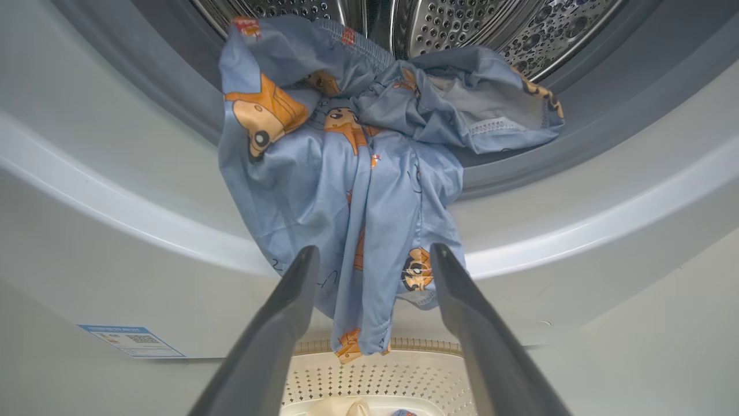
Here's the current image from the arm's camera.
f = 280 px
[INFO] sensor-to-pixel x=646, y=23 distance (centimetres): 14.3
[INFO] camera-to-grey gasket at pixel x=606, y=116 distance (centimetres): 14.9
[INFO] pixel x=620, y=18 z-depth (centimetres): 15.5
